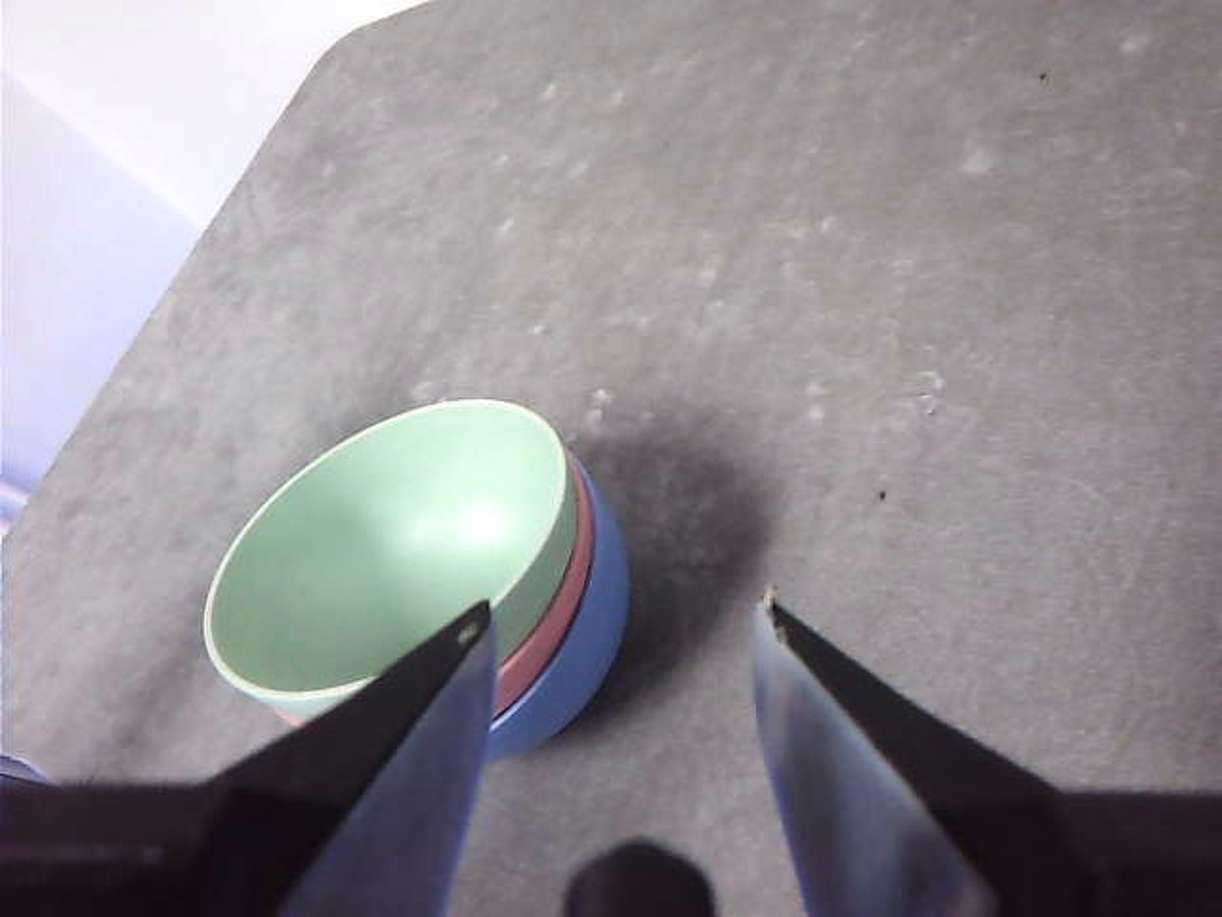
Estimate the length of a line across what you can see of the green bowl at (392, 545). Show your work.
Actual size ≈ 15.1 cm
Edges: (205, 610), (576, 498)
Size in the image = sqrt((576 - 205)^2 + (610 - 498)^2) = 388 px
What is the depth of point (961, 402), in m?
0.364
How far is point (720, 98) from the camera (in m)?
0.558
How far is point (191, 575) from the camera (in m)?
0.585
